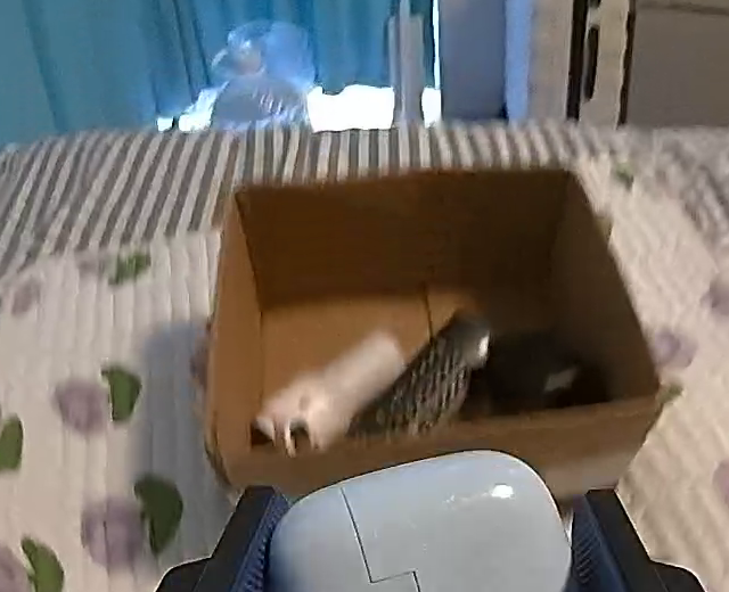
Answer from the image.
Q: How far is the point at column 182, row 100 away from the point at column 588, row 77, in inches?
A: 53.1 in
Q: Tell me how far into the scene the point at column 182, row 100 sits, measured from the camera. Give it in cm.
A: 231.2 cm
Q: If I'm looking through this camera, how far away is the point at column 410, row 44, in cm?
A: 219.5 cm
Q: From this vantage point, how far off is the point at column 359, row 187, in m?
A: 0.432 m
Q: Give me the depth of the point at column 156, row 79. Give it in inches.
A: 86.6 in
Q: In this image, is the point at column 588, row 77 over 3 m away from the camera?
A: no
